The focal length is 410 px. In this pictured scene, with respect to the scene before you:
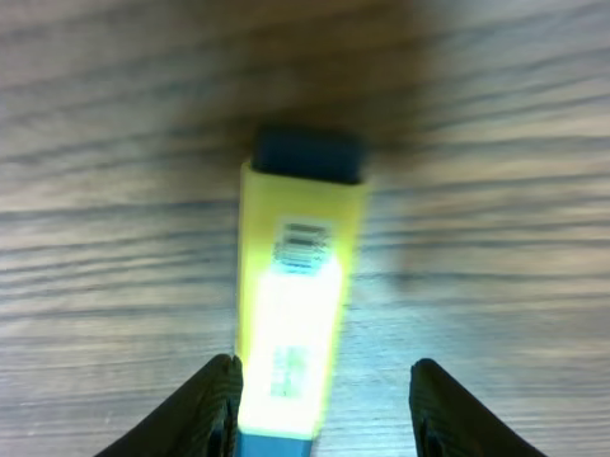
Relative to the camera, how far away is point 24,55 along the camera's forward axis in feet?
0.28

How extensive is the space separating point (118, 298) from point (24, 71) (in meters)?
0.06

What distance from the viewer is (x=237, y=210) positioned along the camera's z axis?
99 millimetres

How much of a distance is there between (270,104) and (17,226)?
7.1 cm

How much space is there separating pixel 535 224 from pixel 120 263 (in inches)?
4.12

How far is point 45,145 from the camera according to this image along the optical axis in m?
0.09

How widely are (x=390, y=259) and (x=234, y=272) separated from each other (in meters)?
0.04

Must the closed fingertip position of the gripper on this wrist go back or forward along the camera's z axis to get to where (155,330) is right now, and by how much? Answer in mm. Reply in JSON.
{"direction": "forward", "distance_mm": 24}

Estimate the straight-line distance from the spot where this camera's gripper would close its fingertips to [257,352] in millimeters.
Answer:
18

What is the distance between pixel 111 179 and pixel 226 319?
0.05 meters

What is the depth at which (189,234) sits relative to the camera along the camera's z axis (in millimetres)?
103

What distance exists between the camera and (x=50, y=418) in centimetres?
14.0

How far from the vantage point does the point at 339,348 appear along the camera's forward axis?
119mm

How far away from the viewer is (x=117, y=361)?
0.13 metres

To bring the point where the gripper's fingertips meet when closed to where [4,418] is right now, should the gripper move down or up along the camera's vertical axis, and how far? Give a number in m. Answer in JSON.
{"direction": "down", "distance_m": 0.028}

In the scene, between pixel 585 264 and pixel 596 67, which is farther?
pixel 585 264

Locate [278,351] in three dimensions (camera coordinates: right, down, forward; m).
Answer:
(-0.006, 0.030, 0.100)

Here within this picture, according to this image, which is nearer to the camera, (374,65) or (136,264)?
(374,65)

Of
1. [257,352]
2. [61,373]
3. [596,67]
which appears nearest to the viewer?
[596,67]

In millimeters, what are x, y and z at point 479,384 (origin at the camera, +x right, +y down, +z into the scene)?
(54, 48, 123)

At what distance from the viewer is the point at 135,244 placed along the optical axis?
106mm

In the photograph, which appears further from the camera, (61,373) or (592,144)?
(61,373)

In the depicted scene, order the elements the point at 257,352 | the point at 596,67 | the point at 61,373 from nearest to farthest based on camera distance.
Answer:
the point at 596,67, the point at 257,352, the point at 61,373

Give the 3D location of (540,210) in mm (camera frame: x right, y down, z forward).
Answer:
(56, -4, 95)

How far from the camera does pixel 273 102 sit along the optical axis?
0.09 m

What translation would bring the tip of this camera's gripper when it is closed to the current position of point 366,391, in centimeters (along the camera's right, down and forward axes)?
(1.4, 1.6, 3.3)

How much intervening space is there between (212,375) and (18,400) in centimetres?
9.6
